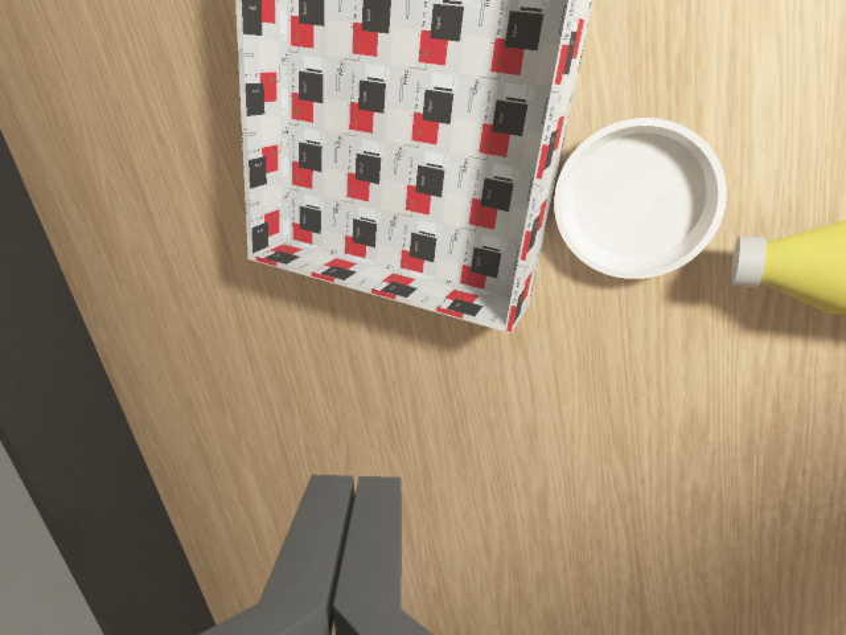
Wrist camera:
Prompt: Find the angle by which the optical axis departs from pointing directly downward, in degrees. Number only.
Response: 33

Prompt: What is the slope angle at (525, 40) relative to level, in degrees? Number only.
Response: 0

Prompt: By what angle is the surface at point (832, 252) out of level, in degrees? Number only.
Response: 43

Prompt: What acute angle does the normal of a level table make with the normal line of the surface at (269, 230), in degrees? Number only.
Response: 90

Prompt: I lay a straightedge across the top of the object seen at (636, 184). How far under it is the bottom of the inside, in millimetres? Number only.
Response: 16

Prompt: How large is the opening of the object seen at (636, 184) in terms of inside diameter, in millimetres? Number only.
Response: 93

